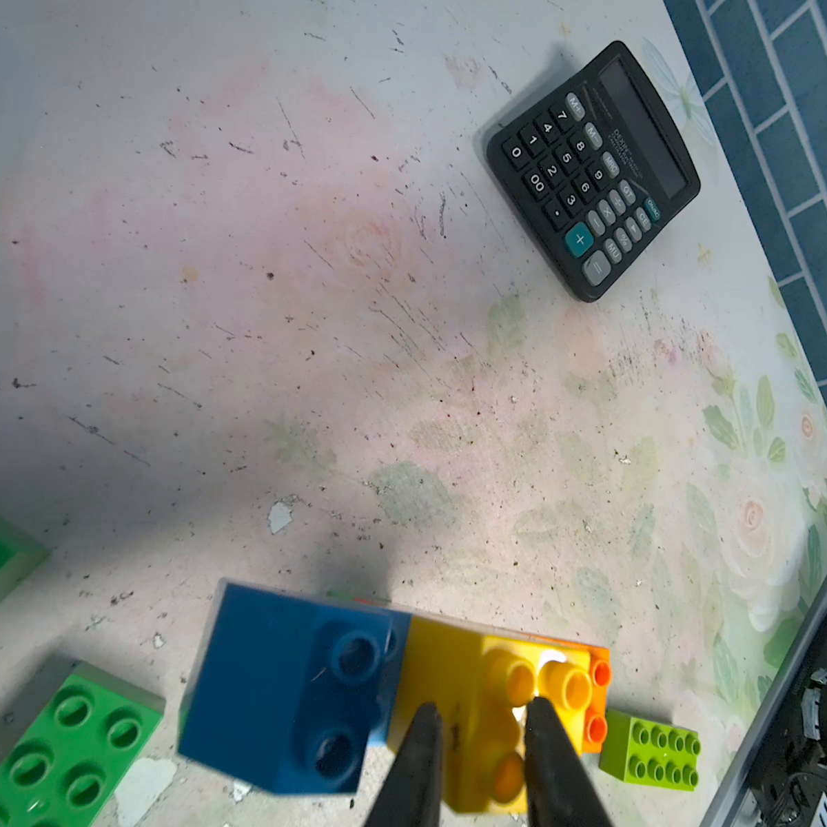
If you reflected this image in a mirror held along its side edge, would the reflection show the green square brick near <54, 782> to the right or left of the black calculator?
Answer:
Right.
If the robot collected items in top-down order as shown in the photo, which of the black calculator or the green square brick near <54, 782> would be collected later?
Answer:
The green square brick.
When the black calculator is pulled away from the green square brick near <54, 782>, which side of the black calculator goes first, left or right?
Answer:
Right.
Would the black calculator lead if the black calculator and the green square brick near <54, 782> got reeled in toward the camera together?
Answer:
No.
